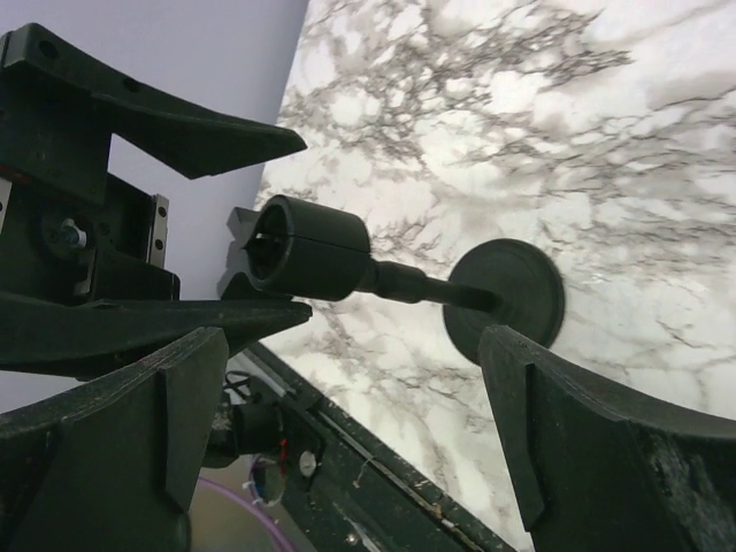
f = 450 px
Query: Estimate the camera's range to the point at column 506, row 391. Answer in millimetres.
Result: Approximately 124 millimetres
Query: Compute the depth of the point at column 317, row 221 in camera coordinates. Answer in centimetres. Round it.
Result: Approximately 19 centimetres
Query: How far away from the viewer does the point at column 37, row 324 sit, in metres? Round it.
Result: Approximately 0.15 metres
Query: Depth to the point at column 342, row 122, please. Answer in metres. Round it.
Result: Approximately 0.60 metres
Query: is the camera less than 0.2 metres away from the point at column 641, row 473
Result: Yes
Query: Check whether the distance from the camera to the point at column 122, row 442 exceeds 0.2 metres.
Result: No
